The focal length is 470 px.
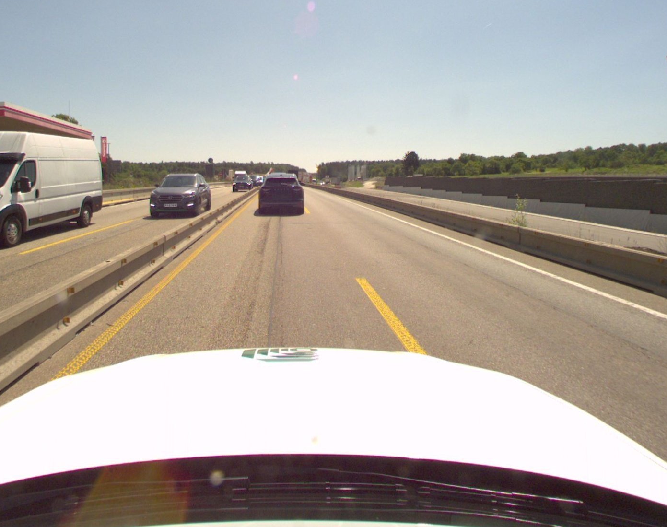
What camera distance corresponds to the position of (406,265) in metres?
8.11

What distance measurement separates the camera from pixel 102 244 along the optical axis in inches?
394

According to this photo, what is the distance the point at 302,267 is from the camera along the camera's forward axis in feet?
25.5

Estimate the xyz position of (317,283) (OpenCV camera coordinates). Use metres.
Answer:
(-0.27, 0.25, 6.69)

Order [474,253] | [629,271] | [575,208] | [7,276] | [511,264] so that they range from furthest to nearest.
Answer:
[575,208] → [474,253] → [511,264] → [629,271] → [7,276]

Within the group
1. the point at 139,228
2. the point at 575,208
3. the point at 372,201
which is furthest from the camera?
the point at 575,208

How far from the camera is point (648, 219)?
5096 cm

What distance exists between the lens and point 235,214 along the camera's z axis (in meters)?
17.9

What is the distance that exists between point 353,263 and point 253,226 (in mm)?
6214

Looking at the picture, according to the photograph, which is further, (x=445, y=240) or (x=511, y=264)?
(x=445, y=240)

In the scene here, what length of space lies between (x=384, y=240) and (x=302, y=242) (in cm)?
195

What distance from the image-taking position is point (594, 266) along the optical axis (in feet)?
27.1

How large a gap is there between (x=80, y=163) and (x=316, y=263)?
912cm

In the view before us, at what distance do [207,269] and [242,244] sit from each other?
2.61m

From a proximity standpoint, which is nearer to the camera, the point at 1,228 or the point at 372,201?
the point at 1,228

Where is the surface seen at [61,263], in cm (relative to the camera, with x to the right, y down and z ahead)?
(-484, 3, 784)

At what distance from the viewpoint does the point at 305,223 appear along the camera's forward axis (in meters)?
15.1

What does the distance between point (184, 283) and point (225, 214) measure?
401 inches

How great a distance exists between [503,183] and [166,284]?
82.3 meters

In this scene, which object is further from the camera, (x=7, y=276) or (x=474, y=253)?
(x=474, y=253)

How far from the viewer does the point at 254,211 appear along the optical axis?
64.5 ft

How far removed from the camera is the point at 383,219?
16.7 metres

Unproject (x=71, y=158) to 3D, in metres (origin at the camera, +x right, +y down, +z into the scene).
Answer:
(-7.54, -2.88, 12.21)
